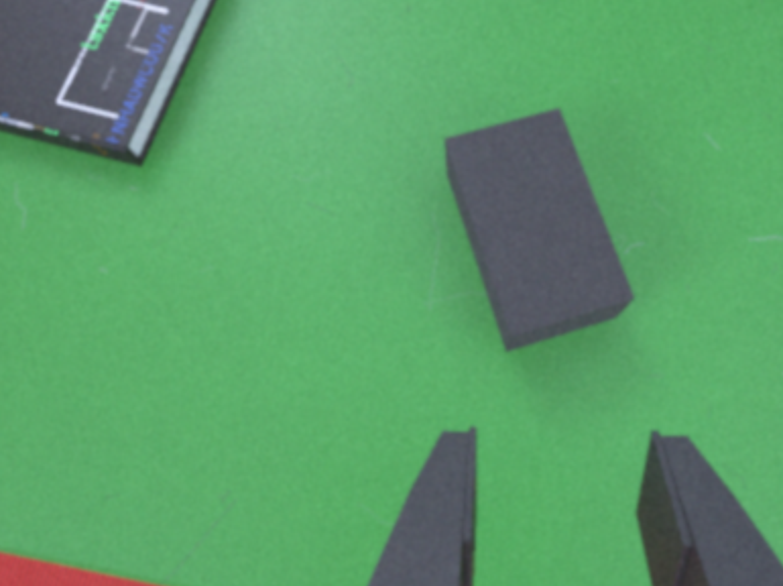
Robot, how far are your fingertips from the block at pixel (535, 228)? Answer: 3.7 inches
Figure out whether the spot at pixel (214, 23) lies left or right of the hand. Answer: left
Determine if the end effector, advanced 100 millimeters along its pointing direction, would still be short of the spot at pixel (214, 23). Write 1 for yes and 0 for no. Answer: 1
